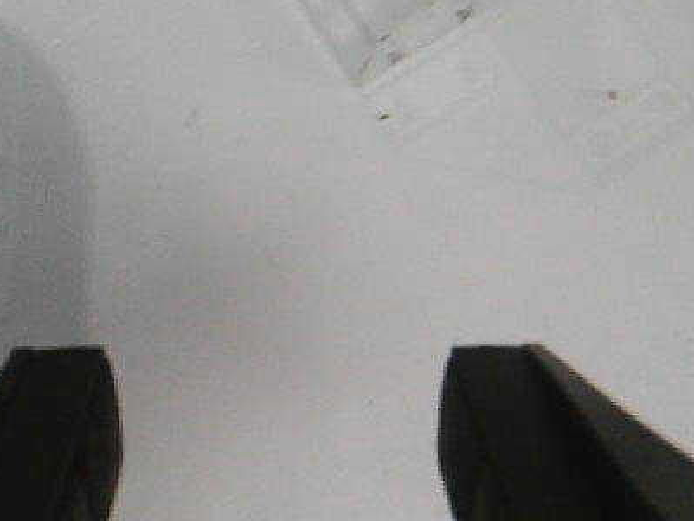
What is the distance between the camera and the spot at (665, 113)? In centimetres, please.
34.0 cm
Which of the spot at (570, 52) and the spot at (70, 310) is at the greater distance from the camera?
the spot at (570, 52)
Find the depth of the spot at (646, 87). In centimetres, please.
34.0 cm
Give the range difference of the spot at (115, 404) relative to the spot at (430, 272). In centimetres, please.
-20.2 cm
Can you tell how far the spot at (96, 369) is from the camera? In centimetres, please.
10.5 cm
